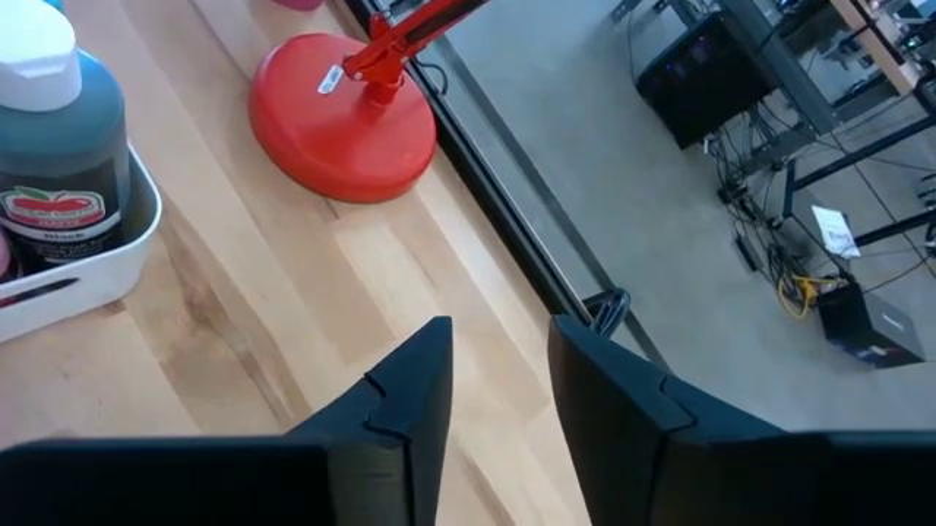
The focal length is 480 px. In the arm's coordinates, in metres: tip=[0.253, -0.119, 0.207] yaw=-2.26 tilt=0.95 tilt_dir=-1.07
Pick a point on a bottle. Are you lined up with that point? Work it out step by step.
Bottle: pixel (63, 129)
Going straight down, the gripper lands at: (311, 445)
Offset right in the picture ≈ -0.121 m
Offset up in the picture ≈ 0.075 m
Picture right, in the arm's axes = (cos(yaw), sin(yaw)) = (cos(-2.26), sin(-2.26)) = (-0.636, -0.772)
Picture up, in the arm's axes = (-sin(yaw), cos(yaw)) = (0.772, -0.636)
Move = offset right * picture right + offset up * picture up = -0.121 * (-0.636, -0.772) + 0.075 * (0.772, -0.636) = (0.135, 0.046) m
Goal = tip + move = (0.253, -0.119) + (0.135, 0.046) = (0.388, -0.073) m
Distance to move = sqrt(0.135^2 + 0.046^2) = 0.143 m
Lined up (within 0.02 m)? 0.143 >= 0.02, so no
